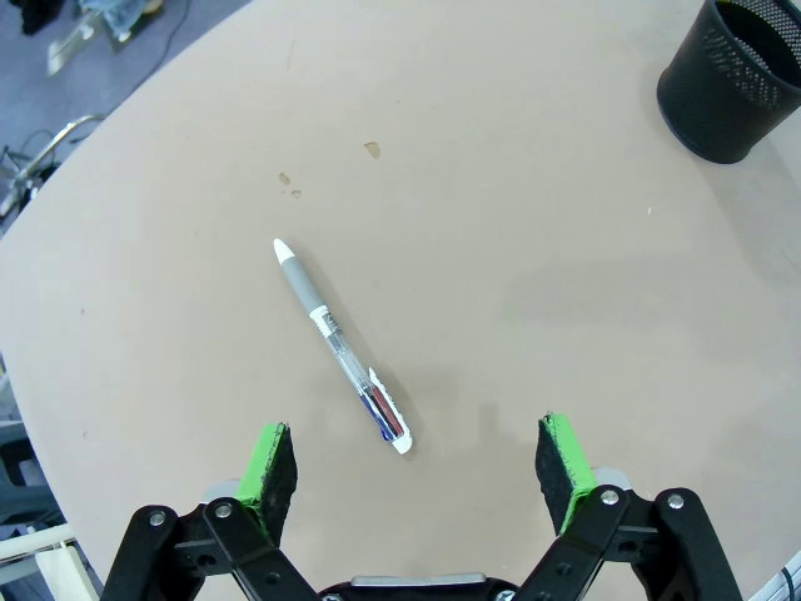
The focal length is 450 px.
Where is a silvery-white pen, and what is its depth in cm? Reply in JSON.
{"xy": [339, 349], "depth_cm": 24.4}
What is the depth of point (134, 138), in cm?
29.4
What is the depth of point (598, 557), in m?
0.075
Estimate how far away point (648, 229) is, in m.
0.234
